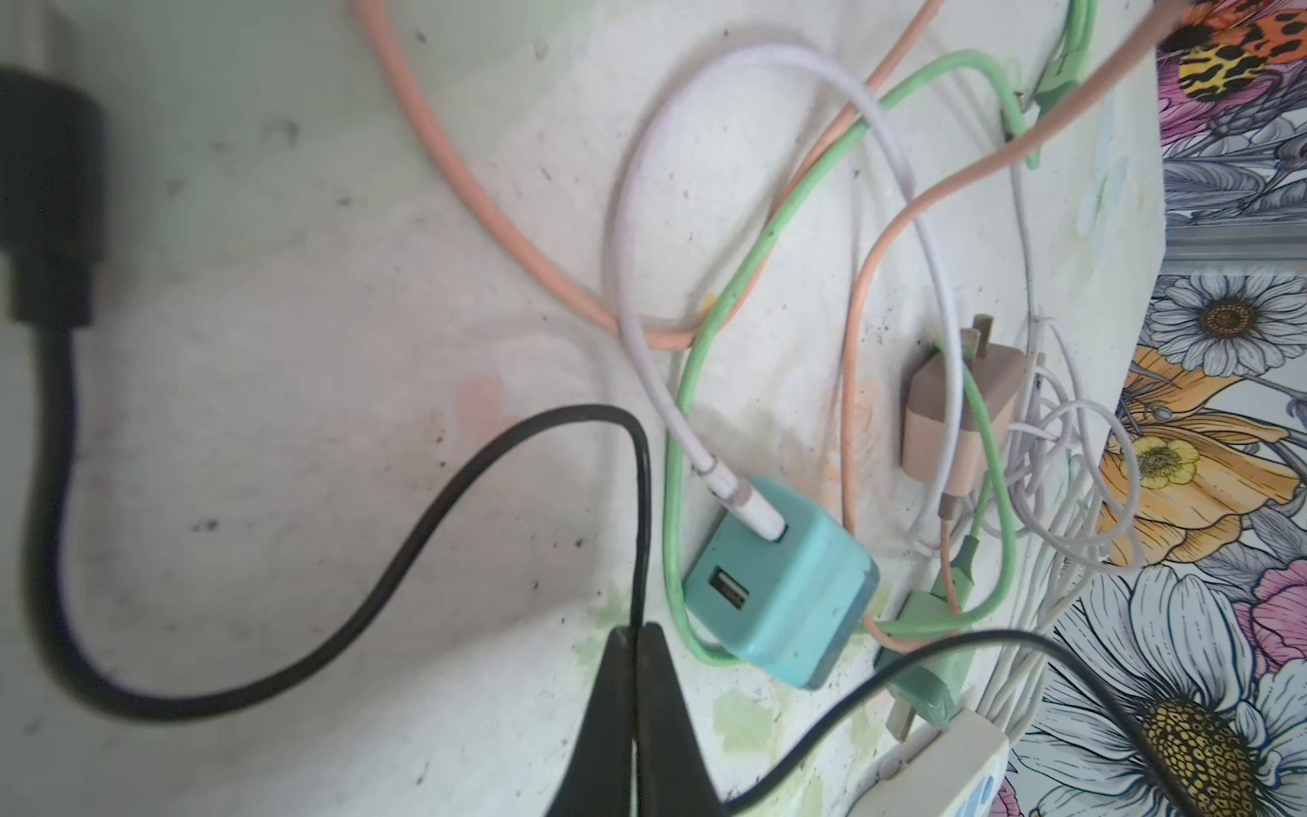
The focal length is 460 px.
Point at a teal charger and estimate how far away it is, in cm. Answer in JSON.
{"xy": [778, 600], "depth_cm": 10.8}
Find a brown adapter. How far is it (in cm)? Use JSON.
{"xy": [996, 364], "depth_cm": 17.1}
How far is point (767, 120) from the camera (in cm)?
11.3
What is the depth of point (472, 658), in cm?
9.2
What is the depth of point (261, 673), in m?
0.071
